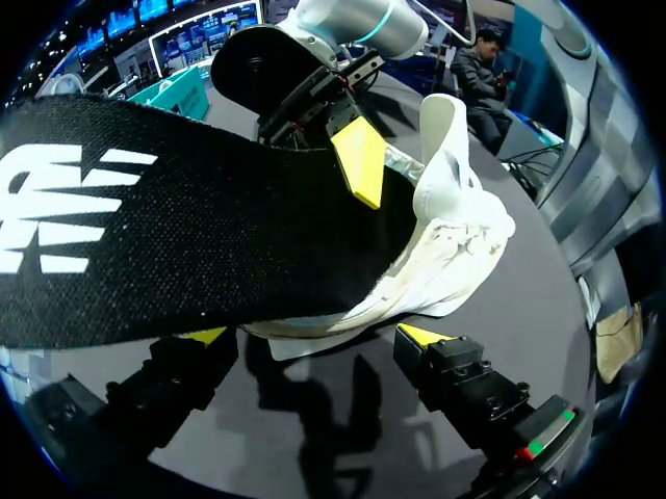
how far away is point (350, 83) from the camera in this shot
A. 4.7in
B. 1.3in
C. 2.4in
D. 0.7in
A. 4.7in
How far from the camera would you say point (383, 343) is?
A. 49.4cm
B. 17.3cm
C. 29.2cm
B. 17.3cm
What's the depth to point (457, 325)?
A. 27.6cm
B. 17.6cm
B. 17.6cm
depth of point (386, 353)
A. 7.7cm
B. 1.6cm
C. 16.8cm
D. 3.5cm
C. 16.8cm
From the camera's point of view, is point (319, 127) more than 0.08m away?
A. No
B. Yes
B. Yes
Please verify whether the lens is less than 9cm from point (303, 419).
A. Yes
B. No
B. No
